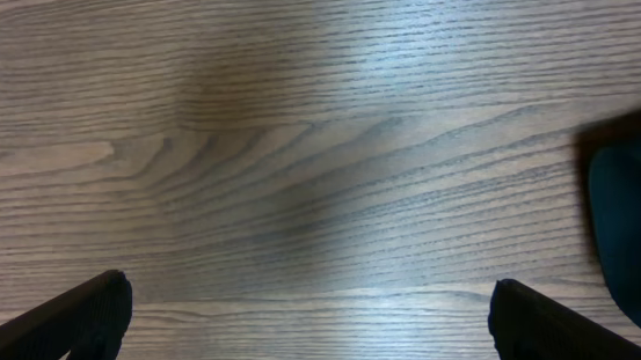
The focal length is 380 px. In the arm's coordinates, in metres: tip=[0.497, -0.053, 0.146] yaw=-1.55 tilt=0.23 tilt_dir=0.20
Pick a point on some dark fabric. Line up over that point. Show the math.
Dark fabric: at (638, 164)
Going straight down, the gripper lands at: (321, 159)
Offset right in the picture ≈ 0.191 m
Offset up in the picture ≈ 0.004 m
Picture right, in the arm's axes = (cos(yaw), sin(yaw)) = (cos(-1.55), sin(-1.55)) = (0.021, -1.000)
Picture up, in the arm's axes = (-sin(yaw), cos(yaw)) = (1.000, 0.021)
Move = offset right × picture right + offset up × picture up = 0.191 × (0.021, -1.000) + 0.004 × (1.000, 0.021) = (0.008, -0.191) m
Target = tip + move = (0.497, -0.053) + (0.008, -0.191) = (0.505, -0.244) m
Length of the move = √(0.008² + (-0.191)²) = 0.191 m
Lined up already (within 0.02 m)? 0.191 ≥ 0.02, so no
